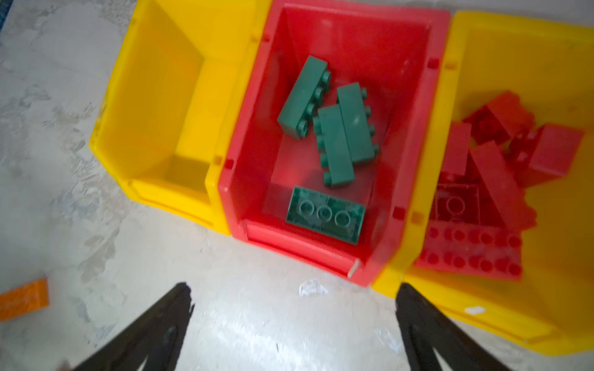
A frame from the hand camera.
[request] How far past the fingertips, in the pointing direction, is the yellow bin at column 182, row 70 in cm? A rough figure will do.
[reply] 19
[request] How far past the fingertips, in the pointing direction, is the long green lego at column 331, row 215 in cm? A rough figure will do.
[reply] 9
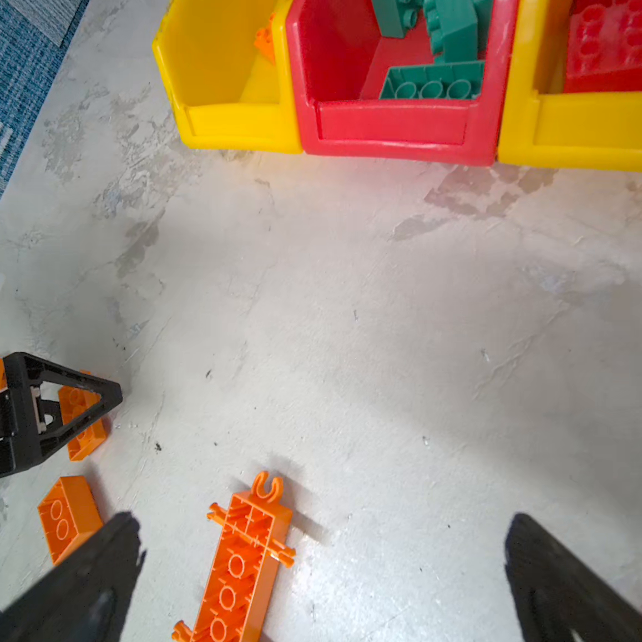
[request] How far past the fingertips, in the pointing direction, is the red bin at column 341, row 54 in cm? A rough figure will do.
[reply] 23
[request] How far past the fingertips, in the pointing direction, is the yellow bin at column 226, row 89 in cm? A rough figure will do.
[reply] 31
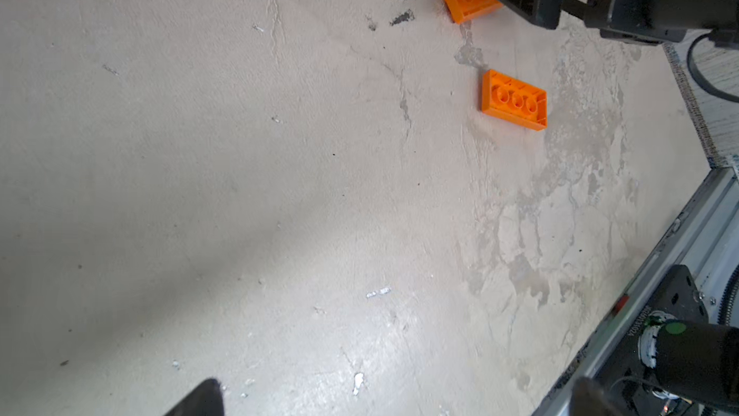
[request] How far past the fingertips, in the pointing direction, is the orange brick at column 512, row 101 in cm? A rough figure will do.
[reply] 23
